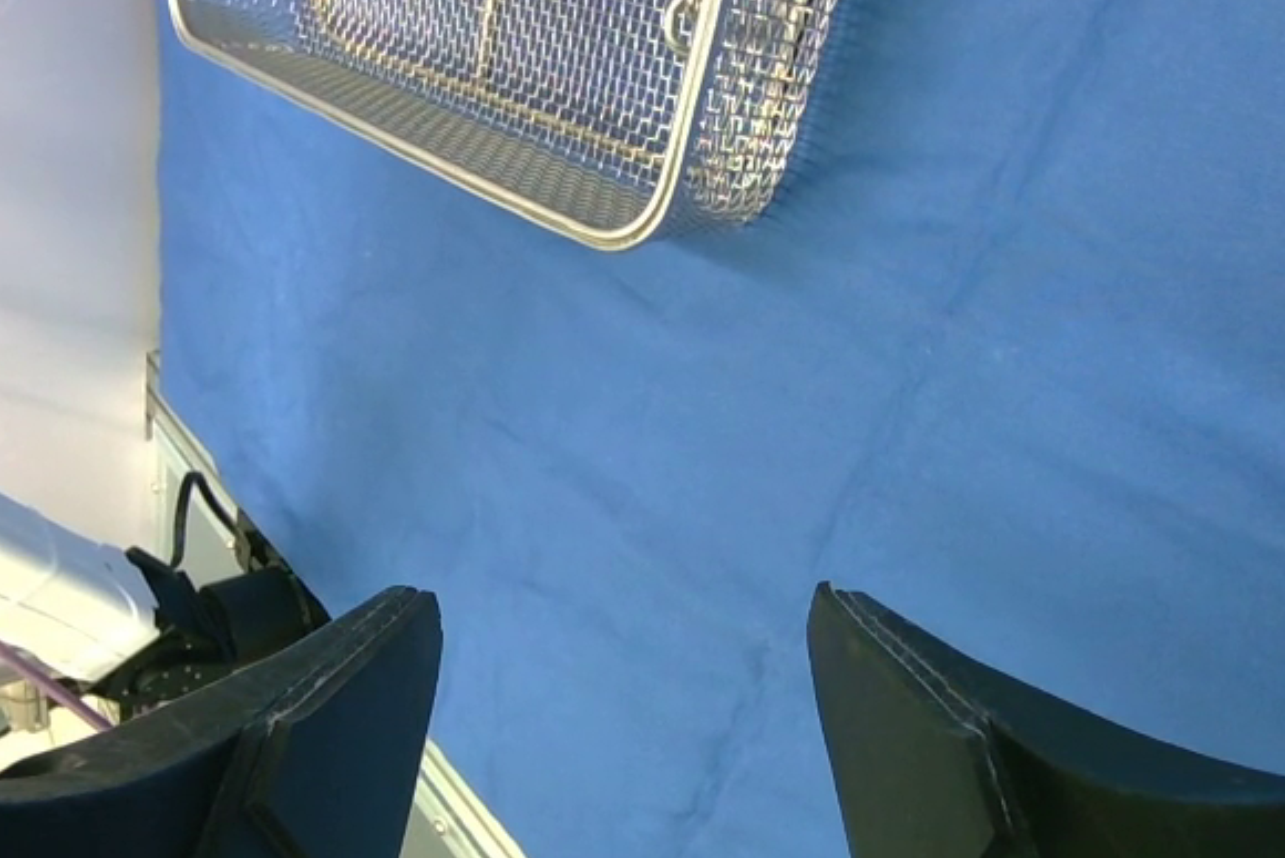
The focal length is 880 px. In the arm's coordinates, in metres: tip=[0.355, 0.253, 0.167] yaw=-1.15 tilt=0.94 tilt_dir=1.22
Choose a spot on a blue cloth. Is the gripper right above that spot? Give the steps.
Blue cloth: pixel (1006, 384)
Spot straight below the gripper: (983, 448)
Error right in the picture ≈ 0.005 m
Error up in the picture ≈ 0.019 m
Picture right, in the arm's axes = (cos(yaw), sin(yaw)) = (cos(-1.15), sin(-1.15)) = (0.408, -0.913)
Picture up, in the arm's axes = (-sin(yaw), cos(yaw)) = (0.913, 0.408)
Move = error right × picture right + error up × picture up = 0.005 × (0.408, -0.913) + 0.019 × (0.913, 0.408) = (0.019, 0.003) m
New position = tip + move = (0.355, 0.253) + (0.019, 0.003) = (0.374, 0.256) m
Distance to move = √(0.019² + 0.003²) = 0.019 m
Lined up (within 0.02 m)? 0.019 < 0.02, so yes
